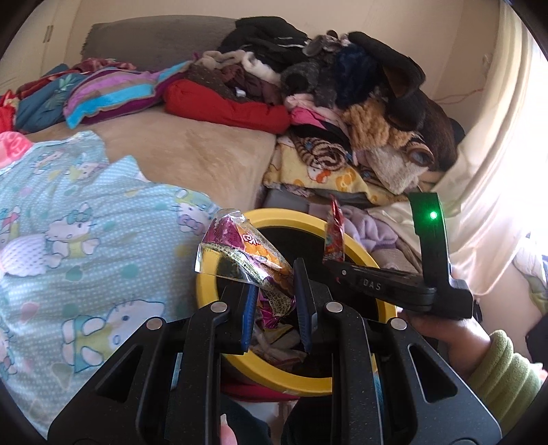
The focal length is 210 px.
Looking through the camera, the red wrapper at <335, 233> is about 24.2 cm away.
Of the point at <305, 161> and the beige cover at <191, 151>, the more distant from the viewpoint is the point at <305, 161>.
Seen from the camera, the point at <442, 182> lies at a depth of 67.1 cm.
Measured from the camera, the point at <423, 161> sits behind the point at <234, 205> by 21.4 cm.
